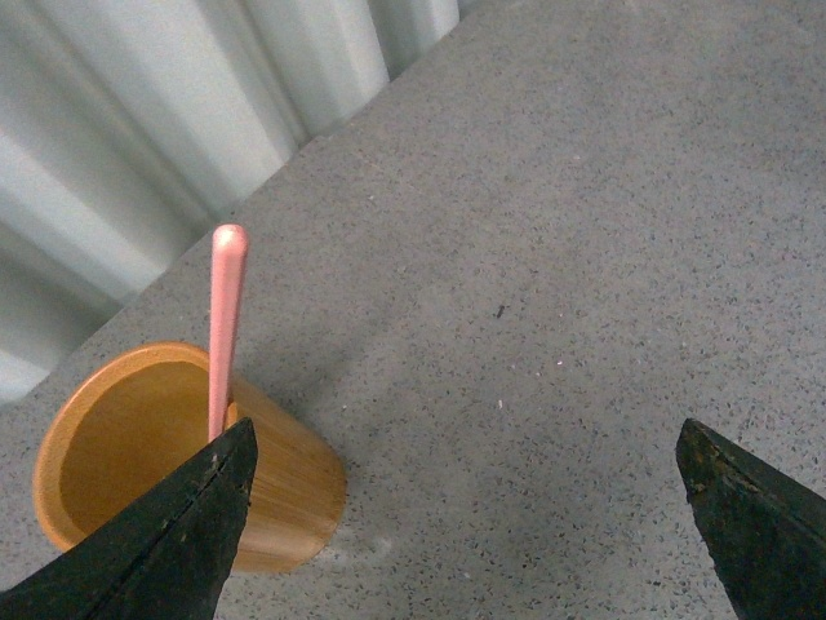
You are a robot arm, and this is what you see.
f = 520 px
Tell me the along-axis distance from the gripper's tips to the cup near (133,420).
A. 13.6 cm
B. 9.3 cm
C. 6.4 cm
-> B
In which lateral direction, left or right, does the cup near (133,420) sit relative to the gripper?
A. left
B. right
-> A
Tell me how to nudge the arm so it's aiming right at the salmon-pink chopstick near (230,244).
A. left: 5.0 cm / up: 2.5 cm
B. right: 5.0 cm / up: 2.5 cm
C. right: 5.0 cm / down: 2.5 cm
D. left: 5.0 cm / down: 2.5 cm
-> A
how far forward along the gripper's axis is the salmon-pink chopstick near (230,244) relative to the finger tips
A. 1.6 cm
B. 3.4 cm
C. 0.7 cm
-> B
